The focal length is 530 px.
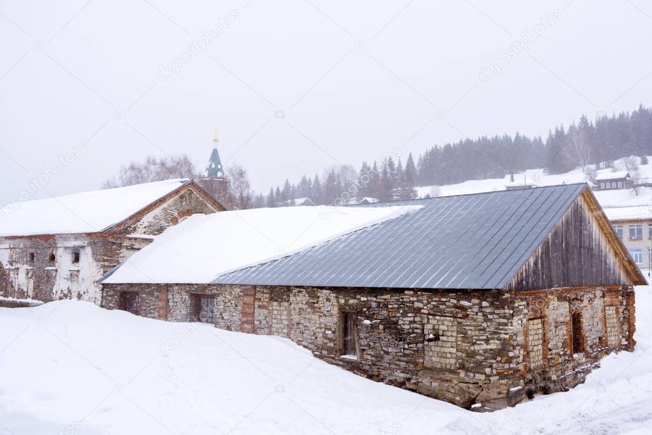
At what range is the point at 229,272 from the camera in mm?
17062

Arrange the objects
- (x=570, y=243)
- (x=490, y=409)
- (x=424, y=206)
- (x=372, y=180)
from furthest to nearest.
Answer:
(x=372, y=180) > (x=424, y=206) > (x=570, y=243) > (x=490, y=409)

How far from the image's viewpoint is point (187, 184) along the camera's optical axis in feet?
80.4

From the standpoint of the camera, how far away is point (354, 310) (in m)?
13.9

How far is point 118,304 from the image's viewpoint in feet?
66.8

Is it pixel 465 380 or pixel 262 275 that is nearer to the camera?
pixel 465 380

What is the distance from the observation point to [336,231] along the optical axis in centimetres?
1778

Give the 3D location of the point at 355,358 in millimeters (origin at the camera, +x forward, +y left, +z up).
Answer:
(13883, -770, -3708)

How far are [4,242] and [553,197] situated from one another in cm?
2423

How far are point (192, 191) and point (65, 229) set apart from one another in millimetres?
5666

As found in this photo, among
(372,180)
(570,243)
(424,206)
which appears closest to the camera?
(570,243)

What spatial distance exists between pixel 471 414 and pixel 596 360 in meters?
6.63

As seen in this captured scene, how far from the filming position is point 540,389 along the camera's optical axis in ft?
42.0

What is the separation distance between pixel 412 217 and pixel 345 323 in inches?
182

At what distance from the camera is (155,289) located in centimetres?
1883

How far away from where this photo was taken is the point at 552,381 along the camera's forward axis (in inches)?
519

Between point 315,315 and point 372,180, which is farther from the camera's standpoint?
point 372,180

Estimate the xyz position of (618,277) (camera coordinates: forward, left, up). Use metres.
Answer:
(16.91, -9.36, -1.91)

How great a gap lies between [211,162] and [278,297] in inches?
1455

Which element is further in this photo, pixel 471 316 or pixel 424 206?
pixel 424 206

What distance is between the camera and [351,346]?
14180 mm

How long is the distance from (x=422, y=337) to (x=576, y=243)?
5390mm

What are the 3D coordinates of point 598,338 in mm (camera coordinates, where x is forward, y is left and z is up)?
(15773, -8121, -3604)
